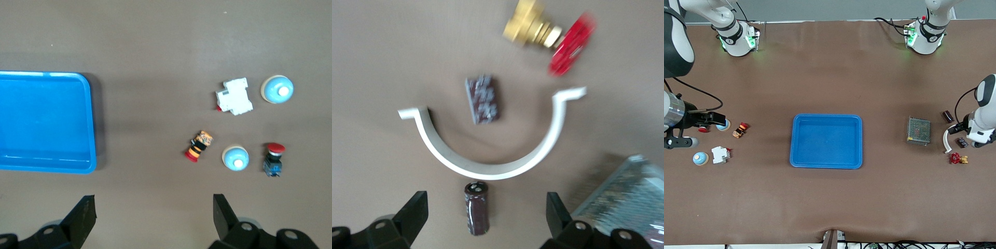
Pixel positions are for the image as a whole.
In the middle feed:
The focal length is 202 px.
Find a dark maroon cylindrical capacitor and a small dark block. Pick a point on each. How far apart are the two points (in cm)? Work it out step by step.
Dark maroon cylindrical capacitor: at (476, 207), depth ≈ 24.5 cm
Small dark block: at (483, 98), depth ≈ 20.1 cm
Difference across the image ≈ 12.7 cm
Depth difference = 24.5 − 20.1 = 4.4 cm
Straight-line distance = √(difference across the image² + depth difference²) = √(12.7² + 4.4²) = 13.4 cm
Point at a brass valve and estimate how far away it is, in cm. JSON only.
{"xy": [550, 33], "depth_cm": 17.4}
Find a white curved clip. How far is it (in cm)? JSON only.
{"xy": [487, 171], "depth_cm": 23.5}
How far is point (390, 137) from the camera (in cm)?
26.7
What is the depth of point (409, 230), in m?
0.121
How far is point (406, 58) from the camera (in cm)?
23.3
